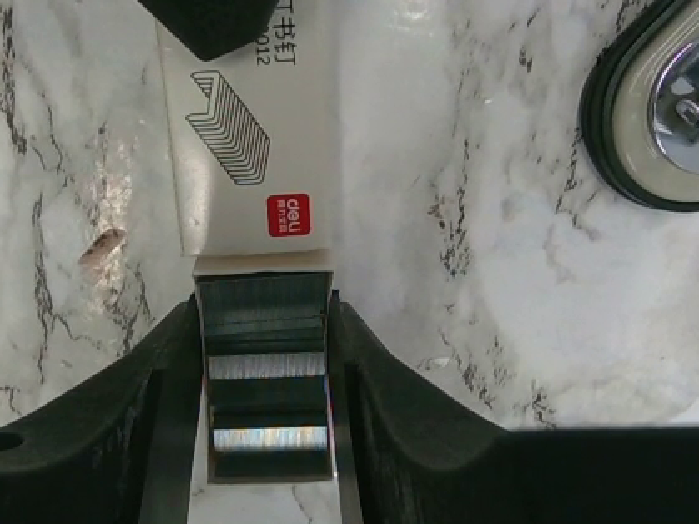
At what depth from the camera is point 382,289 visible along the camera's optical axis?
15.3cm

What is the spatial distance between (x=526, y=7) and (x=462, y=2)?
0.042ft

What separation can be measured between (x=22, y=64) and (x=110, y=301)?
0.185 feet

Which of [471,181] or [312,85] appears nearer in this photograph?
[312,85]

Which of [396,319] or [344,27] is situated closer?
[344,27]

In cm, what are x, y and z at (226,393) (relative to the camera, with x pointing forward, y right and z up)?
(14.2, -2.7, -2.8)

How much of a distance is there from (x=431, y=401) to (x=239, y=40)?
0.07m

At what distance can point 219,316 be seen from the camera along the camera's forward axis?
0.14 m

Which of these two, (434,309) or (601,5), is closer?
(601,5)

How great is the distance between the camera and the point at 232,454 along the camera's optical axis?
0.15m

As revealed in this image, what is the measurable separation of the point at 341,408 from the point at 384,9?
0.260 feet

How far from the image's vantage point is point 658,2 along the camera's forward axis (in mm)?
133

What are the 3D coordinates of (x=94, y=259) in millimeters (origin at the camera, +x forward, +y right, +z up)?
(147, -59, 1)

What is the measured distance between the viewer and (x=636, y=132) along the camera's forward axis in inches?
5.27

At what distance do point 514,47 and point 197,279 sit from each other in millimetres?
81

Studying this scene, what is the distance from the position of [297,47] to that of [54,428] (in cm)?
7.7

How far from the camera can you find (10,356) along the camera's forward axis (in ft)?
0.51

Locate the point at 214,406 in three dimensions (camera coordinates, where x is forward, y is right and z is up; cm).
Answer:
(14.3, -3.0, -3.2)

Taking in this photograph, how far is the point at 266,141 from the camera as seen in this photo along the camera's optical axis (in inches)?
4.85

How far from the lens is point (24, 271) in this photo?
147 millimetres

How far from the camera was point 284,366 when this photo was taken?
0.14 metres
